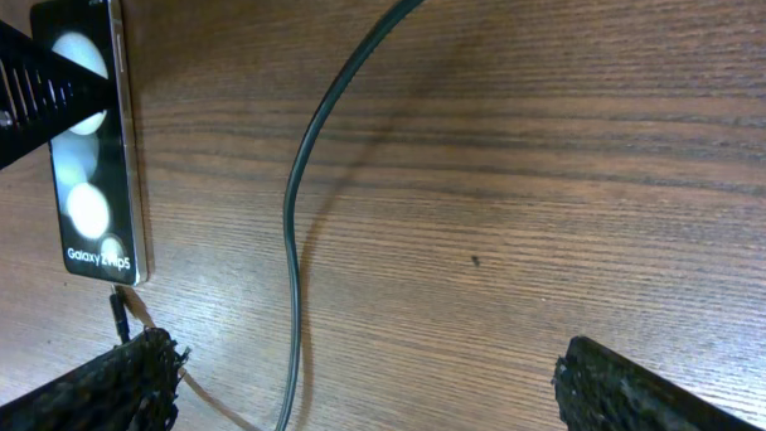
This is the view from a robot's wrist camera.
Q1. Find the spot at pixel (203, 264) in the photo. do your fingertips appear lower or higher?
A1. lower

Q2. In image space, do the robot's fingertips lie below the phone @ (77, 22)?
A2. yes

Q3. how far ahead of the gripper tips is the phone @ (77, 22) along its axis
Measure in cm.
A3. 17.2 centimetres

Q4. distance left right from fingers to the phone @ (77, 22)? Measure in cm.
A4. left 16.4 centimetres

